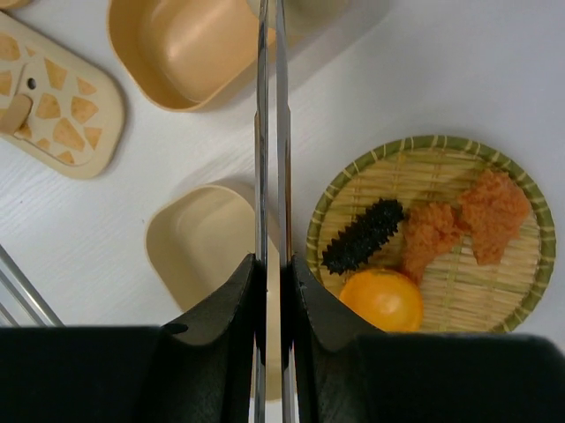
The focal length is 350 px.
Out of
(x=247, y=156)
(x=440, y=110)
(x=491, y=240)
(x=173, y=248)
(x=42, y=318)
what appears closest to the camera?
(x=491, y=240)

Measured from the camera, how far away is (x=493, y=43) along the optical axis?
0.24 m

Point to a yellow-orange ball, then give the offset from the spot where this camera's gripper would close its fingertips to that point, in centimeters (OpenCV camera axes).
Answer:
(382, 300), offset (7.8, 4.3, 10.6)

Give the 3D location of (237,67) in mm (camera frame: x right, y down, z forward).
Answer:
(-36, -116, 270)

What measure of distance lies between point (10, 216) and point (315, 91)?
328 mm

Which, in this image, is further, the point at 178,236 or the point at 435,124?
the point at 178,236

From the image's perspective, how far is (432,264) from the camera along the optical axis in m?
0.28

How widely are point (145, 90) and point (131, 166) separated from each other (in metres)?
0.08

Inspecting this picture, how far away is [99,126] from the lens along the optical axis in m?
0.30

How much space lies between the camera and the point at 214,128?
28.9cm

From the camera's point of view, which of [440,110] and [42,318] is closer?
[440,110]

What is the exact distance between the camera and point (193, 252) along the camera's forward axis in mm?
317

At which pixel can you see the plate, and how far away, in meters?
(538,265), 0.249 meters

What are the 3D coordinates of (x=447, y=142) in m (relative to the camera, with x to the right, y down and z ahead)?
(0.115, -0.050, 0.240)

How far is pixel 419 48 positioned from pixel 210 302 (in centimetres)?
24.3

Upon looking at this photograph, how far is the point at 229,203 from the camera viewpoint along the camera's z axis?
299 millimetres

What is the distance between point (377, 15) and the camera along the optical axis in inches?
9.79

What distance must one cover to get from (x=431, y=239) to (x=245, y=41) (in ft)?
0.66

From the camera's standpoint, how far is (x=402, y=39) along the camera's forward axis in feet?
0.82
